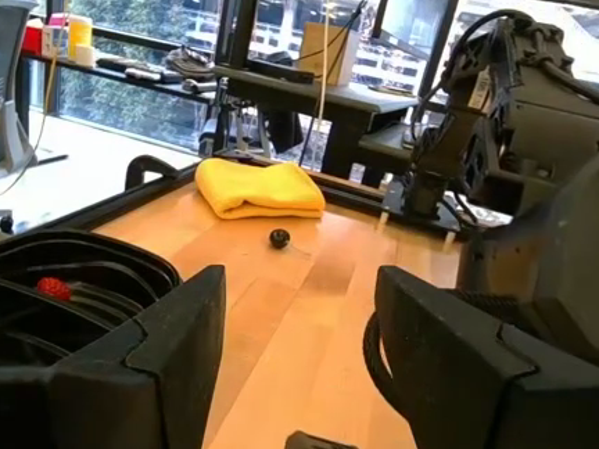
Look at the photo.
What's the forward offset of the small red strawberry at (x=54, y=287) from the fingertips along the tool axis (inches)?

8.4

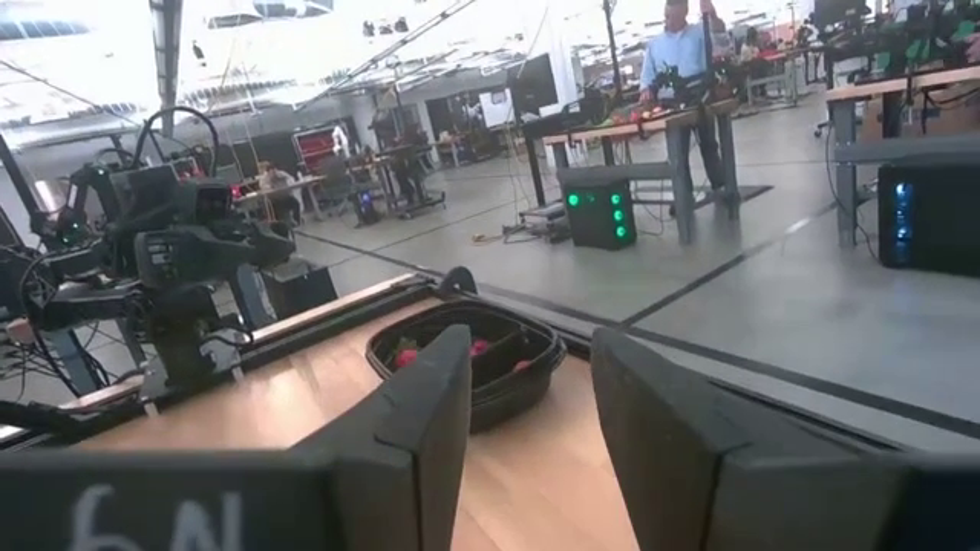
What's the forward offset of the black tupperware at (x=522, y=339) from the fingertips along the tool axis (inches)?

14.5

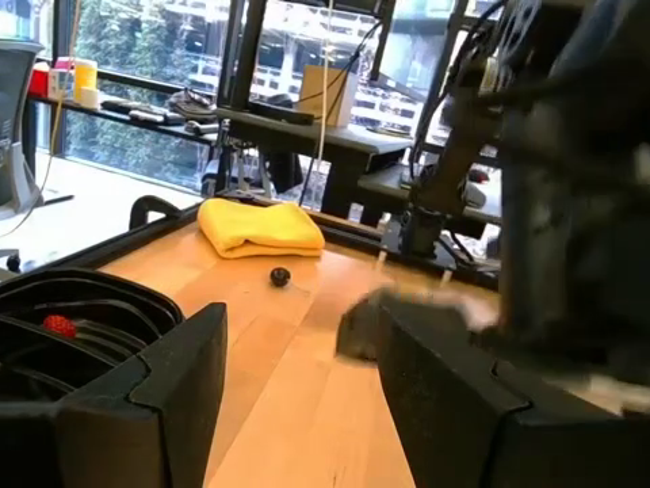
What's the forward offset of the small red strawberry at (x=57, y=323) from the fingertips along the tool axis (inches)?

8.5

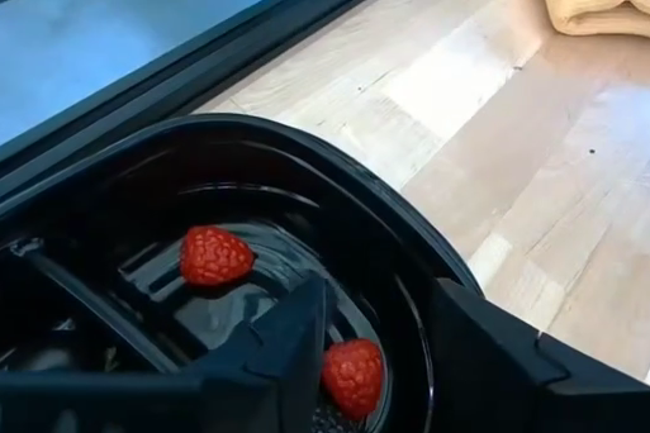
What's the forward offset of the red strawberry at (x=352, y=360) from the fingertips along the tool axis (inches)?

0.9

